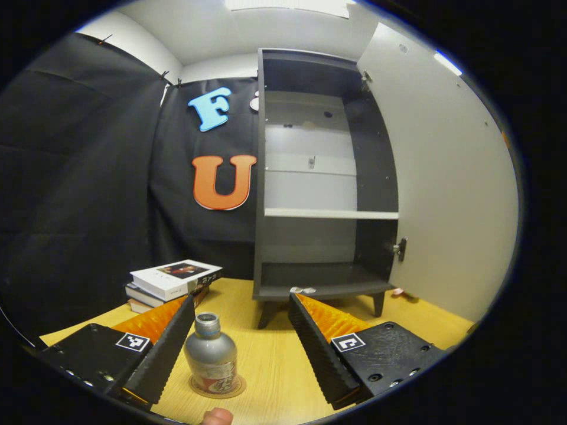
Operator: How much further away from here is the spot at pixel (195, 183) than the spot at pixel (277, 75)? A rough figure will do.
Robot: Approx. 254 mm
Operator: How far away does the spot at pixel (115, 190) sit from the point where this was shot? A rough figure will do.
Robot: Approx. 557 mm
Operator: Could you check which is nearer to the camera, the spot at pixel (332, 151) or the spot at pixel (404, 186)?
Robot: The spot at pixel (404, 186)
Operator: I'd like to know the distance between the spot at pixel (404, 186) and the spot at pixel (348, 170). A rough figure will do.
Robot: Approx. 292 mm
